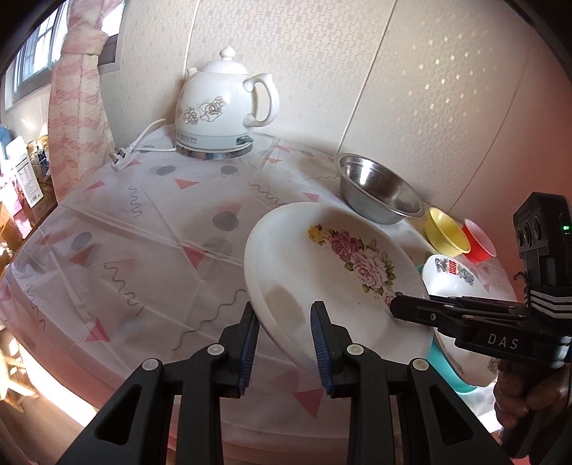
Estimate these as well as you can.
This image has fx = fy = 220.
Operator: distance from camera to the spot at column 212, row 333? Give it in centimeters. Digits only.
Robot: 15.9
Operator: Compute the depth of the spot at column 349, row 137 in camera coordinates. Give it in centimeters. Digits only.
Robot: 43.3
Operator: Give the depth of the spot at column 445, row 220 relative to the camera. Give it in centimeters. Digits only.
Robot: 36.3
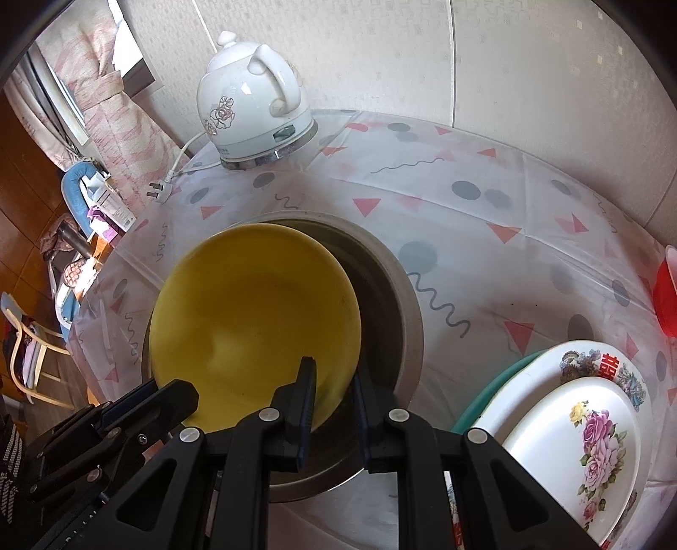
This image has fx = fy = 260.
Operator: distance from camera to the spot at column 327, row 218? Give it in centimeters. Digits only.
Robot: 15.9
Operator: Compute the depth of the spot at column 139, row 136 in camera coordinates. Give it in centimeters. Digits only.
Robot: 33.7
Operator: Give the depth of the spot at column 374, row 160 relative to the camera. Give it in centimeters. Digits only.
Robot: 26.1
